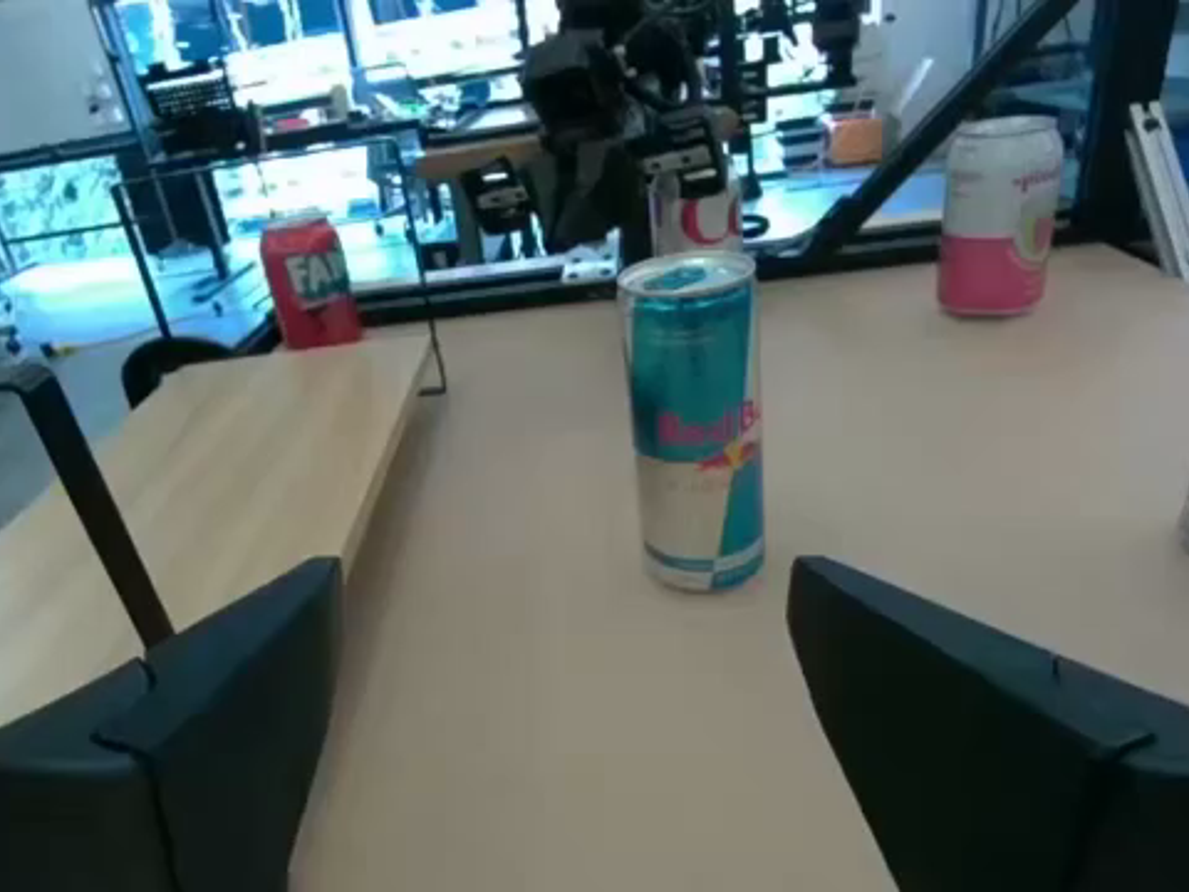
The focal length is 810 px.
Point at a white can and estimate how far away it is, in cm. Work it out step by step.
Location: (1006, 157)
Opposite edges: (992, 314), (1009, 116)
Apparent span = sqrt((1009 - 992)**2 + (314 - 116)**2) = 199 px
Real span ~ 12.5 cm
Distance from the camera = focal length * real span / apparent span = 810 * 12.5 / 199 = 50.9 cm
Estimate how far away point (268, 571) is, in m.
0.340
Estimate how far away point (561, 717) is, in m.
0.315
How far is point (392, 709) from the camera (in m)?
0.332
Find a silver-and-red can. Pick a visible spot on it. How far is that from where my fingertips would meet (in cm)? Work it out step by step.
Where the fingertips would meet: pixel (567, 594), depth ~ 11.0 cm
Silver-and-red can: pixel (300, 246), depth ~ 60.0 cm
Ahead = object depth - fingertip depth = 60.0 - 11.0 = 49.0 cm
Right of the fingertips ~ -15.4 cm
Down from the fingertips ~ -17.4 cm
Total distance = sqrt(ahead**2 + right**2 + down**2) = sqrt(49.0**2 + (-15.4)**2 + (-17.4)**2) = 54.2 cm
